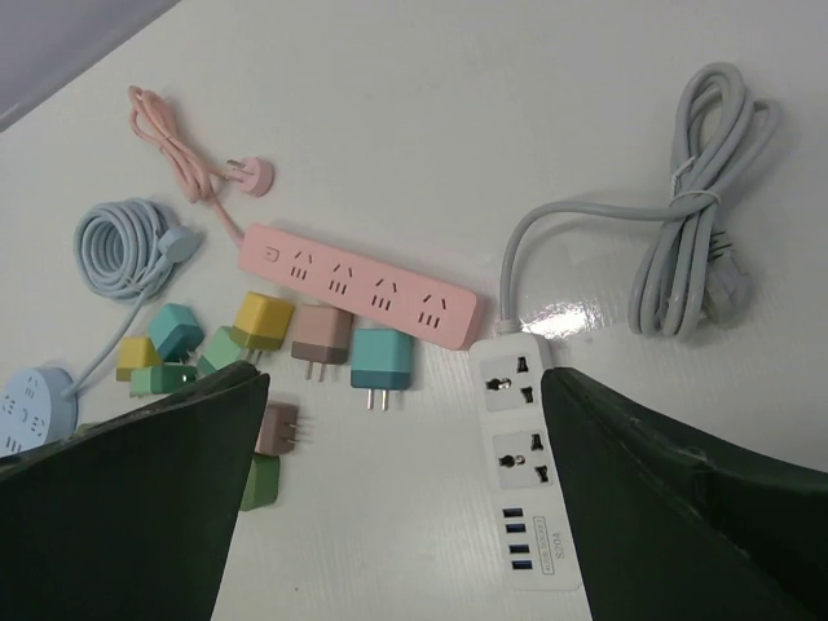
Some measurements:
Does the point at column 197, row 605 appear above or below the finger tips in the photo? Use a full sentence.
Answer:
In the photo, the point at column 197, row 605 is below the finger tips.
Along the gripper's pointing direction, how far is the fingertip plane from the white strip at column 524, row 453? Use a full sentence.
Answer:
The axial distance from the jaws to the white strip at column 524, row 453 is 5.5 cm.
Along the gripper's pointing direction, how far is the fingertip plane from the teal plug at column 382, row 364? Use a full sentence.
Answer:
The axial distance from the jaws to the teal plug at column 382, row 364 is 12.9 cm.
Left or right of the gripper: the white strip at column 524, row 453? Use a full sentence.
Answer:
Measured against the claw, the white strip at column 524, row 453 lies right.
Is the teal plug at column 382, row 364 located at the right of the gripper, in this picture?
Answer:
Nope.
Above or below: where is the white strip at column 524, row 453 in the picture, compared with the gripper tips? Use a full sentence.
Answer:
The white strip at column 524, row 453 appears below the gripper tips in the picture.
